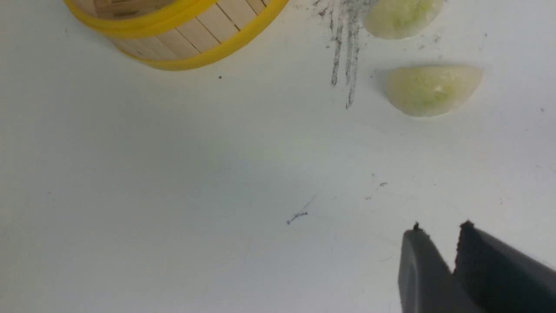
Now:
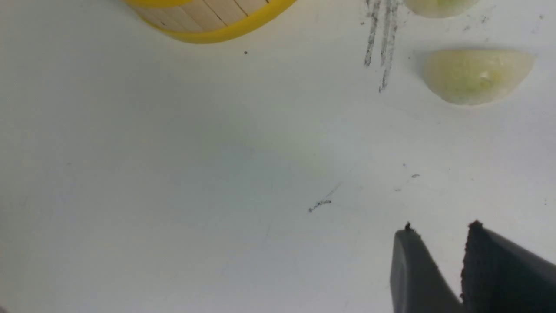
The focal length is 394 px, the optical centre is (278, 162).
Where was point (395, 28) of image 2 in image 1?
[357, 49]
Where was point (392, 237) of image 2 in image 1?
[365, 243]
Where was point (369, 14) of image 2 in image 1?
[333, 38]
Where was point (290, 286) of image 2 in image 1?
[272, 298]
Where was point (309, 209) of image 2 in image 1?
[287, 222]
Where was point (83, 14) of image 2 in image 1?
[61, 47]
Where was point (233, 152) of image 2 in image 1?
[213, 171]
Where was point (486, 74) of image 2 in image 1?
[440, 87]
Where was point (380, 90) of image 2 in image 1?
[347, 107]
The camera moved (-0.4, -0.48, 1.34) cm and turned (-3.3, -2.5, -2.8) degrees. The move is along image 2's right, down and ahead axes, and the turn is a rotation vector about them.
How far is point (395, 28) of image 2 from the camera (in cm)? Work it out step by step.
In image 1: (357, 49)
Lens distortion: small
With the camera's turn undone = (357, 49) rotated by (3.3, 2.5, 2.8) degrees = (383, 27)
Shift in x = 383 − 395 = -12 px
Pixels from centre = 383 − 278 = 105 px
Depth = (focal length × move right − pixels from centre × move ahead) ÷ shift = (394 × (-0.4) − 105 × 1.34) ÷ (-12) = (-157.6 − 140.7) ÷ (-12) = -298.3 ÷ (-12) = 24.9 cm
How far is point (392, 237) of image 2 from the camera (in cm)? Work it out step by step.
In image 1: (365, 243)
Lens distortion: small
With the camera's turn undone = (365, 243) rotated by (3.3, 2.5, 2.8) degrees = (379, 225)
Shift in x = 379 − 392 = -13 px
Pixels from centre = 379 − 278 = 101 px
Depth = (focal length × move right − pixels from centre × move ahead) ÷ shift = (394 × (-0.4) − 101 × 1.34) ÷ (-13) = (-157.6 − 135.34) ÷ (-13) = -292.94 ÷ (-13) = 22.5 cm
